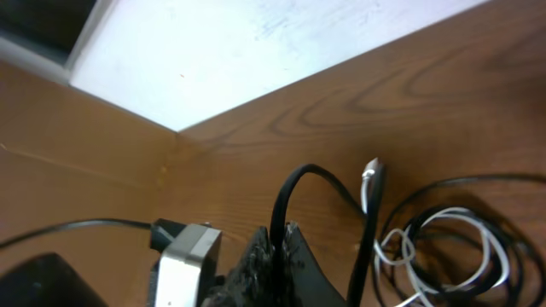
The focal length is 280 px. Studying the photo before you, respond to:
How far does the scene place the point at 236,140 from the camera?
703 mm

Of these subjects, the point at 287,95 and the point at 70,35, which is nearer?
the point at 287,95

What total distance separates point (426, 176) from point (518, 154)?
9.3 cm

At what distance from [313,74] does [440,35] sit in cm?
23.9

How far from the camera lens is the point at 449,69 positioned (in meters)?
0.382

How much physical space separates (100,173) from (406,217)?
0.849m

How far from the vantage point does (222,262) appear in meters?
0.570

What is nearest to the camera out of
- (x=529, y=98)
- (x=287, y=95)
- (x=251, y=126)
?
(x=529, y=98)

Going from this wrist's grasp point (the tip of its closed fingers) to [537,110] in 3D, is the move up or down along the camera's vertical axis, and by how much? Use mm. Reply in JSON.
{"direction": "up", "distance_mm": 80}

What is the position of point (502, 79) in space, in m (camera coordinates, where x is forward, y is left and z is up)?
(0.332, -0.281, 0.088)

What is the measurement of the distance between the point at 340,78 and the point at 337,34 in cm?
8.1

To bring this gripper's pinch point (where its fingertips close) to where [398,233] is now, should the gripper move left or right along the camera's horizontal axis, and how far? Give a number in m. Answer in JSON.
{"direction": "right", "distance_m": 0.163}

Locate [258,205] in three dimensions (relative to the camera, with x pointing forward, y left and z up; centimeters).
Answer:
(55.6, 2.5, -10.8)

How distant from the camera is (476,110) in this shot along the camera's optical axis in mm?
339

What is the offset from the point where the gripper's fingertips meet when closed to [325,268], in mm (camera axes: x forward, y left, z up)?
(309, -81, -135)

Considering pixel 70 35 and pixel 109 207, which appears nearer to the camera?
pixel 70 35

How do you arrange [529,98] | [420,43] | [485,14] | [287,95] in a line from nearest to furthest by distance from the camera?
[529,98], [485,14], [420,43], [287,95]

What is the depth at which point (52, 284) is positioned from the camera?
0.536ft

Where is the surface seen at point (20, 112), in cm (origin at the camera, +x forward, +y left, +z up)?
(73.5, 67.1, 10.8)

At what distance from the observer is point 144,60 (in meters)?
0.637

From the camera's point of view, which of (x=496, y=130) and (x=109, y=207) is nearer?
(x=496, y=130)

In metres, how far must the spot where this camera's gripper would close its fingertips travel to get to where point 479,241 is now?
0.302

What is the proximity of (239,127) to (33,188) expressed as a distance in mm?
573

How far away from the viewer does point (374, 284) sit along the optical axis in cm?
34.8

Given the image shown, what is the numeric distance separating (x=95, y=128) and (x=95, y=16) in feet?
1.345

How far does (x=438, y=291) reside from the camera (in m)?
0.292

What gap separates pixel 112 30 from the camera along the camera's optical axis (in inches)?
22.01
